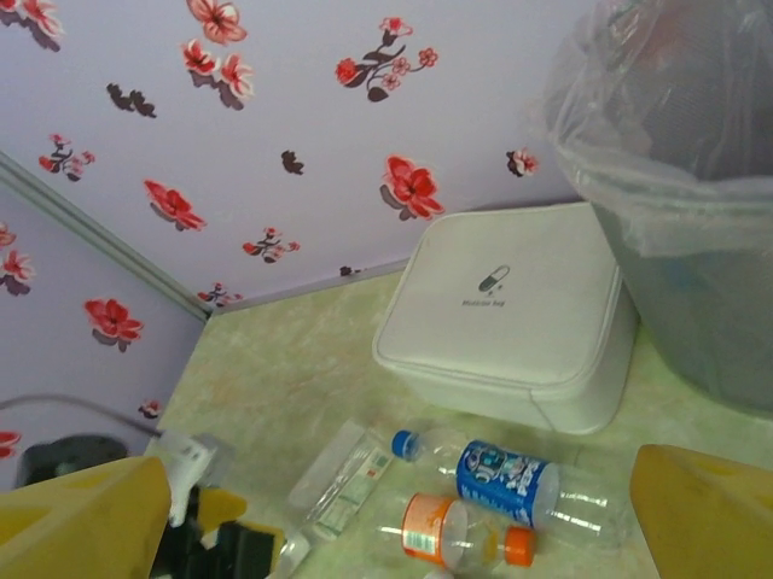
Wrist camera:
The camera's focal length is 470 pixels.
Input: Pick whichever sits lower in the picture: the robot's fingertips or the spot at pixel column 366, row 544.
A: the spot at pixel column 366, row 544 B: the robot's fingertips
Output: A
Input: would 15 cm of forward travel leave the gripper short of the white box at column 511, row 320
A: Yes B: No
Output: A
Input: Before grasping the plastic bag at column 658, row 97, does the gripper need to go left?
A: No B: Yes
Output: A
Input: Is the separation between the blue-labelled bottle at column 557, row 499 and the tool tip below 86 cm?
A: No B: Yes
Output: B
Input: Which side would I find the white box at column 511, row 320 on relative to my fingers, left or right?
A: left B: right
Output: B
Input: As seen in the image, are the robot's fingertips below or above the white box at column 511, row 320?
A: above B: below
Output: B
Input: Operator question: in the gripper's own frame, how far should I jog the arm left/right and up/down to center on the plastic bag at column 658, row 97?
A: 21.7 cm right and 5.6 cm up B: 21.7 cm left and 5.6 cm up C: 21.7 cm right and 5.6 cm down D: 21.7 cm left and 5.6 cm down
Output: A
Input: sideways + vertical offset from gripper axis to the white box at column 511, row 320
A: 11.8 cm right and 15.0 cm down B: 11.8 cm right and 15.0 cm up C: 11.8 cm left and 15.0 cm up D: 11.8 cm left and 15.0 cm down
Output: A
